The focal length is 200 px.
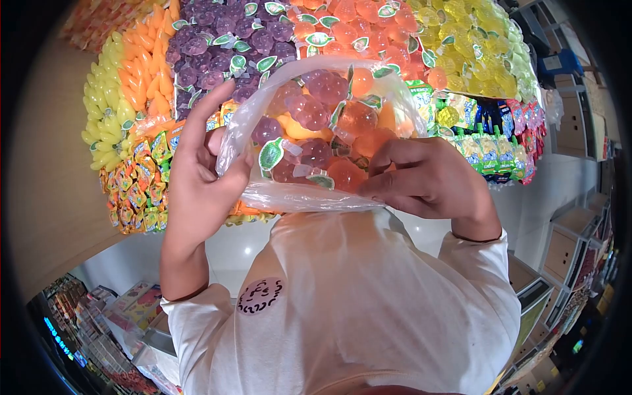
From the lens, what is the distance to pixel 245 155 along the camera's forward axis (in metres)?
0.171

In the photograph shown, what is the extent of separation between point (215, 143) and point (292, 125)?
0.395 ft

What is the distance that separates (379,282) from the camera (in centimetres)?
20.8

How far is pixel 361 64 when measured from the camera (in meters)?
0.221

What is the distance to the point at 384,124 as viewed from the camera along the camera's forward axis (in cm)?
27.0

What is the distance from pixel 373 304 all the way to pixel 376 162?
0.483 feet

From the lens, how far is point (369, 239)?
0.277 metres

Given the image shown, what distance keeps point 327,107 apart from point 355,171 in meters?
0.083

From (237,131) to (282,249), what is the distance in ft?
0.683

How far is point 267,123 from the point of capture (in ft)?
0.770

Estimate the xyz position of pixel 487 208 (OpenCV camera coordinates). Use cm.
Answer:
(20.1, 0.8, 17.8)

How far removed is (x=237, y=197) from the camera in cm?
16.1

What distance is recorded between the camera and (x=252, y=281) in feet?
0.921

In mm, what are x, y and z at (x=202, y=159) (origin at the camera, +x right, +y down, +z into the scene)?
(-98, -36, 149)

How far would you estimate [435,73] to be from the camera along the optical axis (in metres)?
0.297

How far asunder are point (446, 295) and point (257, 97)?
284 mm

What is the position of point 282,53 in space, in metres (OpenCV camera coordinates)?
(-0.070, -0.291, 0.315)

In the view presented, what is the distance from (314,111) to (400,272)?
0.209 m
